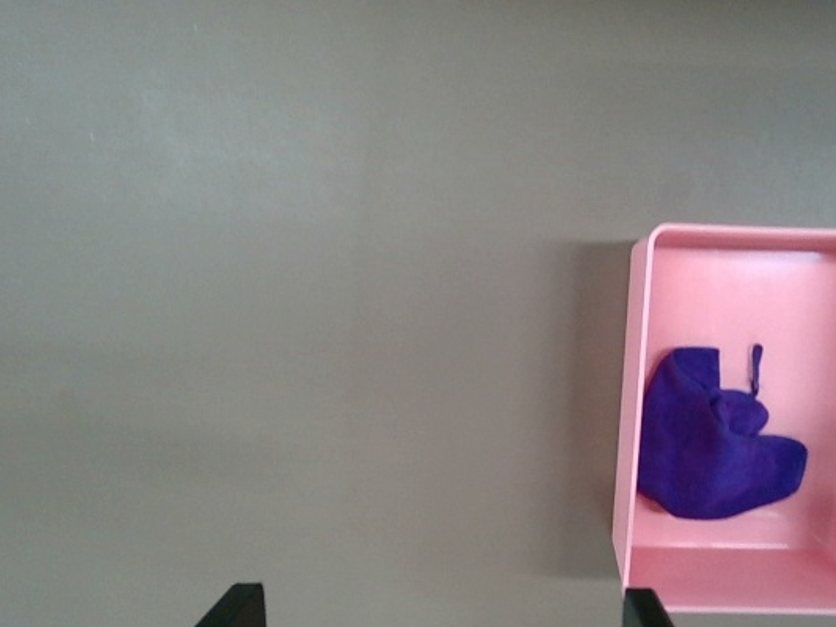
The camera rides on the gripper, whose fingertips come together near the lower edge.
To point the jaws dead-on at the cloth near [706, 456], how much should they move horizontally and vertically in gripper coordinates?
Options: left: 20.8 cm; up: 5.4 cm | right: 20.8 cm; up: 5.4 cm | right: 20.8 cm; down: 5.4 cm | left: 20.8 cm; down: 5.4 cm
right: 20.8 cm; down: 5.4 cm
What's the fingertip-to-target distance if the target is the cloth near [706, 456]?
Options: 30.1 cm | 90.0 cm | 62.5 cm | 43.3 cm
43.3 cm
